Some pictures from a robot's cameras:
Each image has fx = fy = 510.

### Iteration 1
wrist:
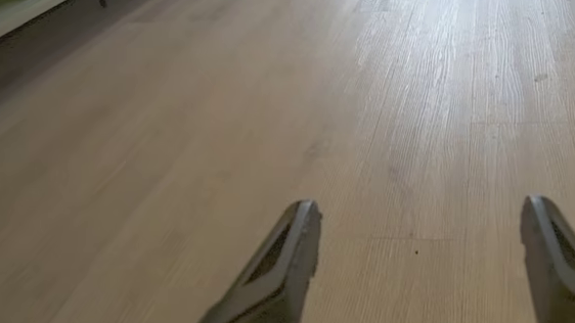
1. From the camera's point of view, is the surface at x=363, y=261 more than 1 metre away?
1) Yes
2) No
2
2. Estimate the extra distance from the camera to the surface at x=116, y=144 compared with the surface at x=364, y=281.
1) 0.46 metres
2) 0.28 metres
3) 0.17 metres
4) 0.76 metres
1
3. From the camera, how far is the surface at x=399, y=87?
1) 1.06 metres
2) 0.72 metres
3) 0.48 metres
1

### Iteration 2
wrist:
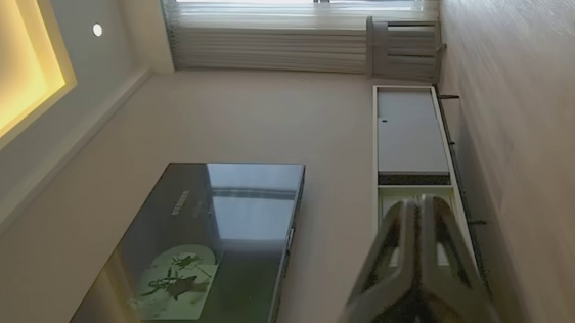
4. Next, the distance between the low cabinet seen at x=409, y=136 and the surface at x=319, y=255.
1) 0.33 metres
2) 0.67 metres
2
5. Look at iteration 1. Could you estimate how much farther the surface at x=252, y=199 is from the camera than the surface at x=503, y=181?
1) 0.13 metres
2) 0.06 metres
1
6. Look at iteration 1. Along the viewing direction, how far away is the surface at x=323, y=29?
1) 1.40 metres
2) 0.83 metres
1

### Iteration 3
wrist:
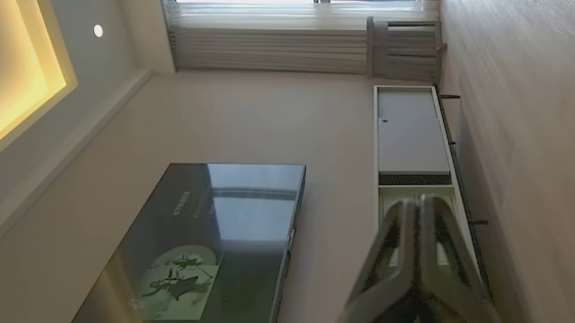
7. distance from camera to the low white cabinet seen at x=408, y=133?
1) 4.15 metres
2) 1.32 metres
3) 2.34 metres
3

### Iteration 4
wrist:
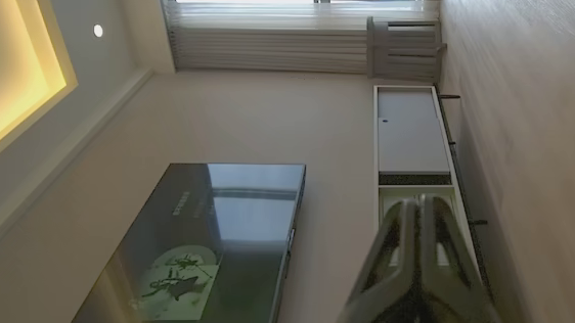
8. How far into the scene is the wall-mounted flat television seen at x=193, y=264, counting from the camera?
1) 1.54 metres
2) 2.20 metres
2
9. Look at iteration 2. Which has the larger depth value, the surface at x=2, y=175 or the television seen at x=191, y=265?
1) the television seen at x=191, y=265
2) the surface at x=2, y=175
2
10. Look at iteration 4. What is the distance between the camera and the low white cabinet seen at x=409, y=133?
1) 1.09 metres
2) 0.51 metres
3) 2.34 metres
3
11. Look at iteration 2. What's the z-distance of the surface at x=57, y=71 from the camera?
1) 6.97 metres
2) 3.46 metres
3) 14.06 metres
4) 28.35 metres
2
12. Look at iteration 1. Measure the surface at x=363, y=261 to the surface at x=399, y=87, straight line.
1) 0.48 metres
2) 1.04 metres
1
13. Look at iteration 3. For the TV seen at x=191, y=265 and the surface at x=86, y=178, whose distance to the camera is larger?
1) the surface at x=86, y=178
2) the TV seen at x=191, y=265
1
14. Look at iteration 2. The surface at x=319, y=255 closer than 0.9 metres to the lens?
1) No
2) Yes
1
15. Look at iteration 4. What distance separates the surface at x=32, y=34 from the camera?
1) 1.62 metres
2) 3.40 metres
2
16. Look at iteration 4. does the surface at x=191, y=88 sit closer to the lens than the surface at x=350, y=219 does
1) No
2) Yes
1
